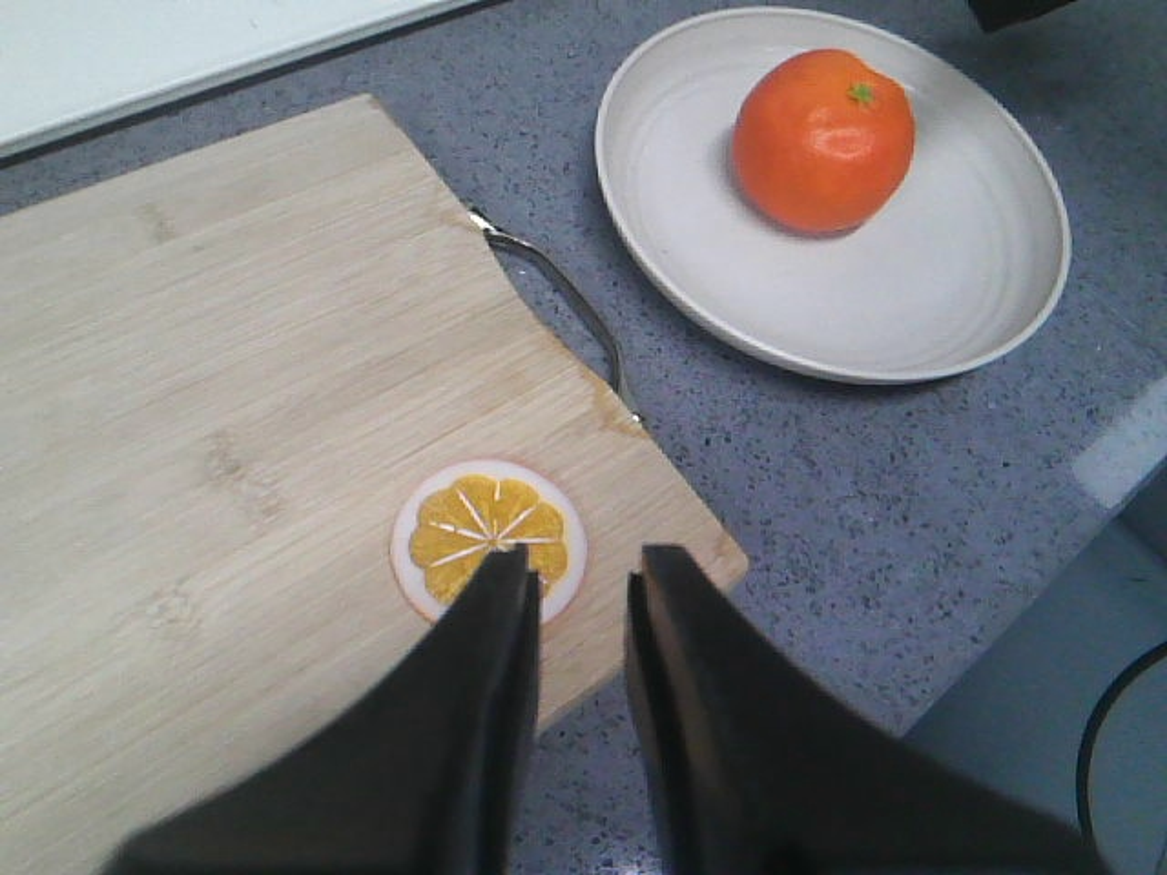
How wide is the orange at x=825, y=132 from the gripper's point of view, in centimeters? 6.8
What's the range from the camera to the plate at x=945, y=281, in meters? 0.382
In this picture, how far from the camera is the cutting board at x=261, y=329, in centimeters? 29.9
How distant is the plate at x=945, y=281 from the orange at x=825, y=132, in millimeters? 91
